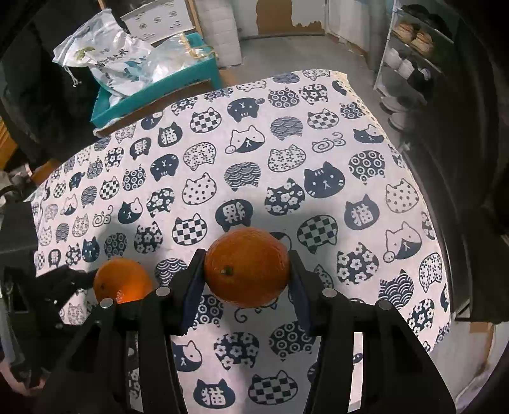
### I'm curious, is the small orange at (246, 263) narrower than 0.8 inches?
No

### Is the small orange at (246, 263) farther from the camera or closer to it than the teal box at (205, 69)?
Closer

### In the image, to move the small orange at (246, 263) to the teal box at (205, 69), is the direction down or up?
Up

